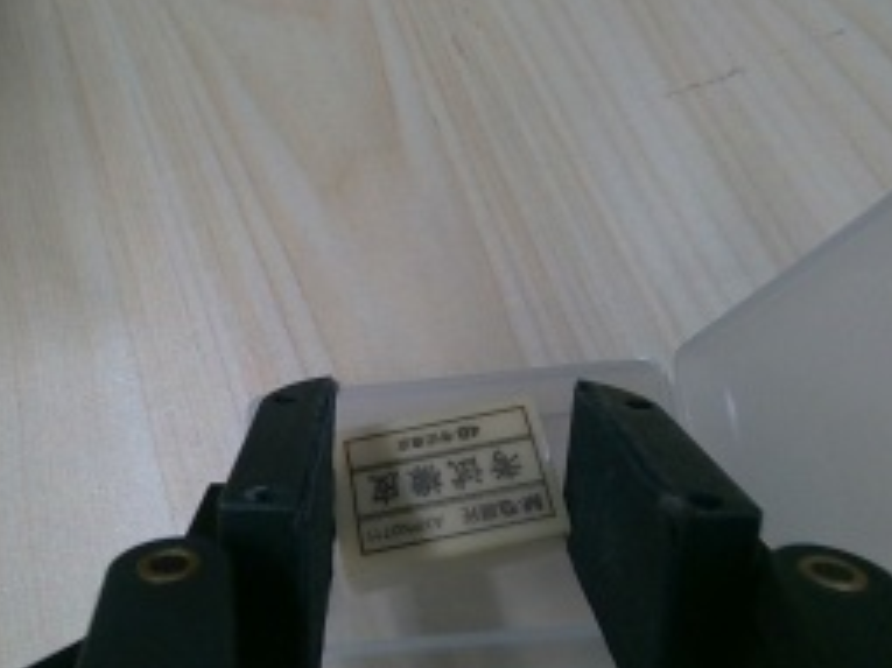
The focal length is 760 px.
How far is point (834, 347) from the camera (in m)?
0.104
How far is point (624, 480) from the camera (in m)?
0.082
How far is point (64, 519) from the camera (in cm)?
14.6
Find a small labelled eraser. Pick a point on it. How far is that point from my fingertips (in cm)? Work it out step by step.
Where the fingertips would meet: pixel (436, 443), depth ≈ 11.2 cm
Small labelled eraser: pixel (446, 484), depth ≈ 10.1 cm
Forward = object depth − fingertip depth = 10.1 − 11.2 = -1.1 cm
Right of the fingertips ≈ 0.0 cm
Down from the fingertips ≈ 0.5 cm
Straight-line distance = √(forward² + right² + down²) = √((-1.1)² + 0.0² + 0.5²) = 1.2 cm
